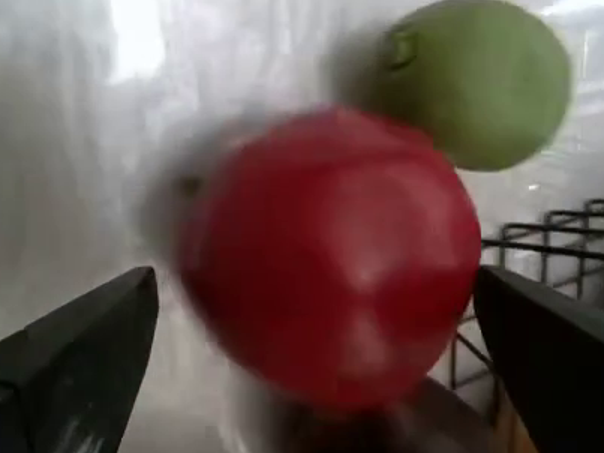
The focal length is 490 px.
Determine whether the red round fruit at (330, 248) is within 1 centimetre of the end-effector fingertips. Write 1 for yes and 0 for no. 0
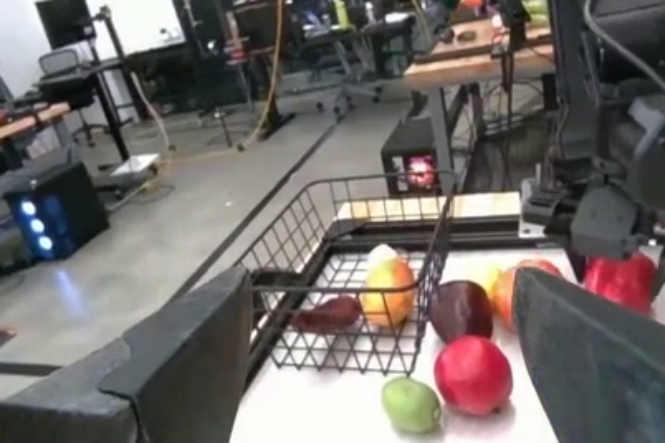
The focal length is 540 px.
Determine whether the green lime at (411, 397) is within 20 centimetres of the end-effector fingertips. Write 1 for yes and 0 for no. 0
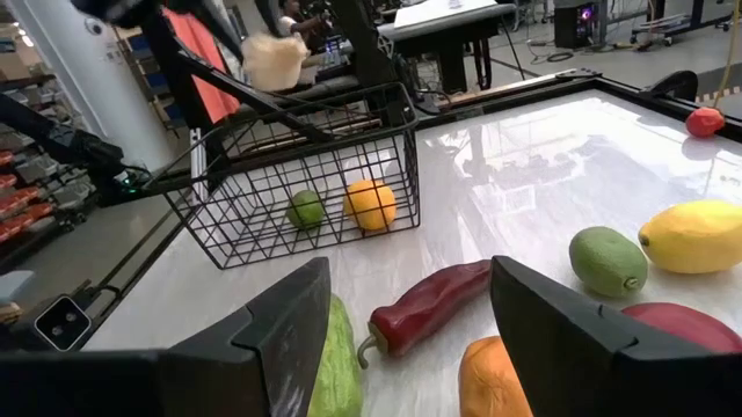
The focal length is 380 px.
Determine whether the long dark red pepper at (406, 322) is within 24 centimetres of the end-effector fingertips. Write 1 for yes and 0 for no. 1
